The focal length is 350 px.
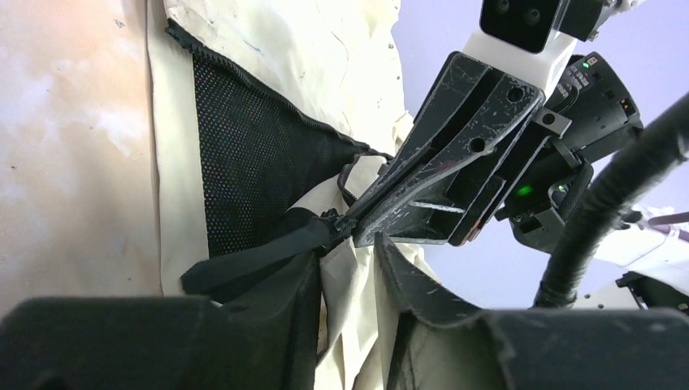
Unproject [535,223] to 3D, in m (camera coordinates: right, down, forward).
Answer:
(0.151, 0.024, 0.285)

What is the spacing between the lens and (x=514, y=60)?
0.646 ft

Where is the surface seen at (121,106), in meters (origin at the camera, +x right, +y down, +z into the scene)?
(-0.088, -0.034, 0.134)

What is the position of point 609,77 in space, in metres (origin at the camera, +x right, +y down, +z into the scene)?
(0.172, -0.078, 0.229)

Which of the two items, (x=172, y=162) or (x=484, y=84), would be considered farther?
(x=484, y=84)

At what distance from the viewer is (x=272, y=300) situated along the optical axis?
0.253ft

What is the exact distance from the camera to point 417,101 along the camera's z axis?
793 mm

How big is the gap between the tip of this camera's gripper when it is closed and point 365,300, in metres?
0.223

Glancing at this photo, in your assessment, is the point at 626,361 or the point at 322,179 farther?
the point at 322,179

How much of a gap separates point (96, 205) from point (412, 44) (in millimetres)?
764

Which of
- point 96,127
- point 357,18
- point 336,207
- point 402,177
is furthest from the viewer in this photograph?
point 357,18

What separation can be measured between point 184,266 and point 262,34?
16.6 cm

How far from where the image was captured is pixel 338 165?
0.372 metres

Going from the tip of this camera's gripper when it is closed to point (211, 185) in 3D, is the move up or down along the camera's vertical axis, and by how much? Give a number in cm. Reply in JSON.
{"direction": "up", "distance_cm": 2.4}

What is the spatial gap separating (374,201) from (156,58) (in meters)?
0.117

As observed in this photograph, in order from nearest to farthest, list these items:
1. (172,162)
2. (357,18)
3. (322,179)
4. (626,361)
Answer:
(626,361), (172,162), (322,179), (357,18)

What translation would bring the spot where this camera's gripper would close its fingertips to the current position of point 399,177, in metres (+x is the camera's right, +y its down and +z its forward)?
(0.024, -0.028, 0.026)

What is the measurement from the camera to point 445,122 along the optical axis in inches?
7.46

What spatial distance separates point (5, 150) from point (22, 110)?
1.4 cm

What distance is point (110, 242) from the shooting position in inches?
4.82

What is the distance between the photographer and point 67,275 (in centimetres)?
10.8

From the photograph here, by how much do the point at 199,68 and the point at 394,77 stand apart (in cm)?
51.2

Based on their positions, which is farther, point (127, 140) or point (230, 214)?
point (230, 214)

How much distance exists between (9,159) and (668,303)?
553 millimetres

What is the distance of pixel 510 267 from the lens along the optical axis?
828 mm

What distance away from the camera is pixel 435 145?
0.619ft

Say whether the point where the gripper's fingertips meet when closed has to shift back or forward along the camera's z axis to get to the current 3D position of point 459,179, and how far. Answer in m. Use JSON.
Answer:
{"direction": "forward", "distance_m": 0.057}
